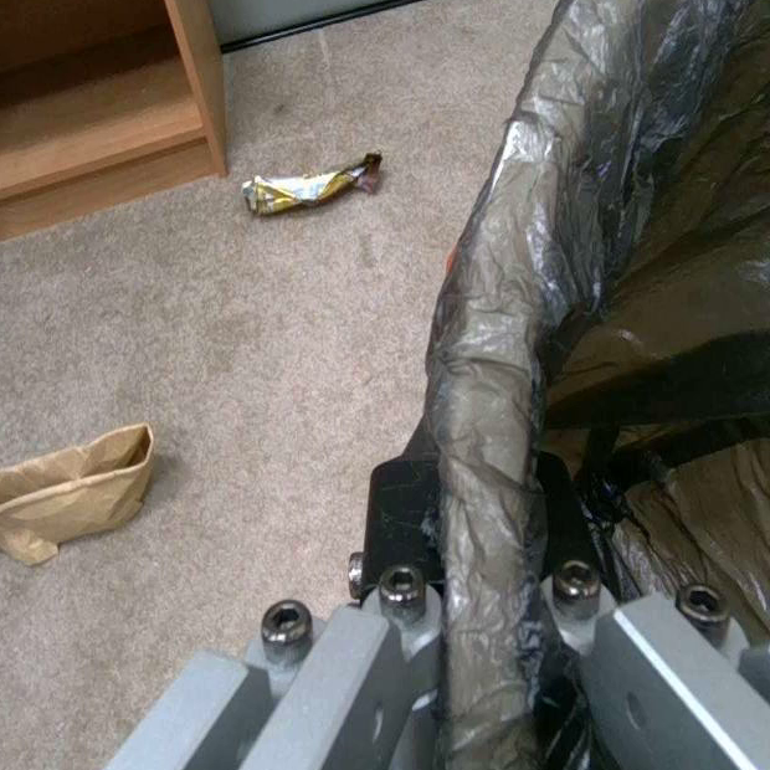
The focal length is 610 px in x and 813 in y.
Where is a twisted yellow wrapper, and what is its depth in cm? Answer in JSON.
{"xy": [306, 184], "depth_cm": 91.6}
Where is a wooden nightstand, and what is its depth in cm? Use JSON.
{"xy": [52, 95], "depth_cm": 104.7}
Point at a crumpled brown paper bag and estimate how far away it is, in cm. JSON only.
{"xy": [60, 492], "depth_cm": 63.6}
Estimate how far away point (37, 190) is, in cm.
94.9
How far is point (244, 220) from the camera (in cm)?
92.5
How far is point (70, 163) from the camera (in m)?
0.942
